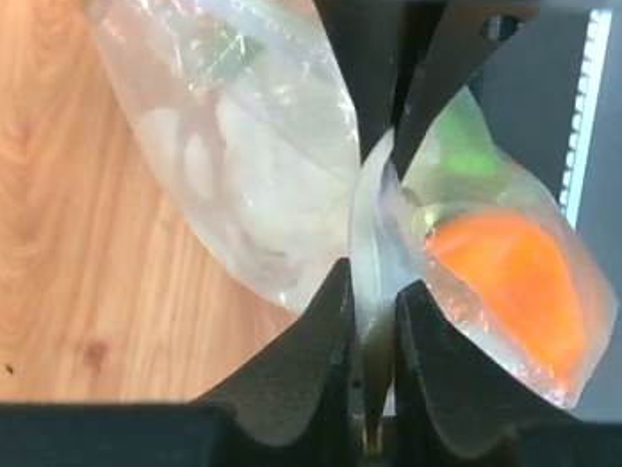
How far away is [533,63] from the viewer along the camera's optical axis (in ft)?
1.253

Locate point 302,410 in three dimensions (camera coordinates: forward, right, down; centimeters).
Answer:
(7.4, -0.1, 1.8)

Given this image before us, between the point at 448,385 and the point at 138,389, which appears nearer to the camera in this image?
the point at 448,385

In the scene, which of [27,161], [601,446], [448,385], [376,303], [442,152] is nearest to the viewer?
[601,446]

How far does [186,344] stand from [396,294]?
29.5 cm

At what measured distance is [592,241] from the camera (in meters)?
0.394

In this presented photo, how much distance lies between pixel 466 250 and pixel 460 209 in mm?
17

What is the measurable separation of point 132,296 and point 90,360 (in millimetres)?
43

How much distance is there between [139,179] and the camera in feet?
1.299

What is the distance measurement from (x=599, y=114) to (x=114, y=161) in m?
0.277

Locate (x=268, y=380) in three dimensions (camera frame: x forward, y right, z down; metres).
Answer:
(0.086, -0.005, 0.017)

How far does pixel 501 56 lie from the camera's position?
38.2cm

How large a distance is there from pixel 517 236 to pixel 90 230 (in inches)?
9.27

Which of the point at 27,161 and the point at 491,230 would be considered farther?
the point at 27,161

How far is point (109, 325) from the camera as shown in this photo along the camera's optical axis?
40.6 centimetres

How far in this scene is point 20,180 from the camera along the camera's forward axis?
39.7 centimetres

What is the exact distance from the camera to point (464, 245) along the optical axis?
29.0 cm

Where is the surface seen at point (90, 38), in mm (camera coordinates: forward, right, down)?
(386, -120, -107)

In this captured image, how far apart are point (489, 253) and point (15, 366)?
0.899ft

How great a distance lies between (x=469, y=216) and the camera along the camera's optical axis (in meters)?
0.293

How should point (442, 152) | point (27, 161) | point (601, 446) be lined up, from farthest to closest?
1. point (27, 161)
2. point (442, 152)
3. point (601, 446)

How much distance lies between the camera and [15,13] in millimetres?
386

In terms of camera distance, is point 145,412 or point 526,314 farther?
point 526,314
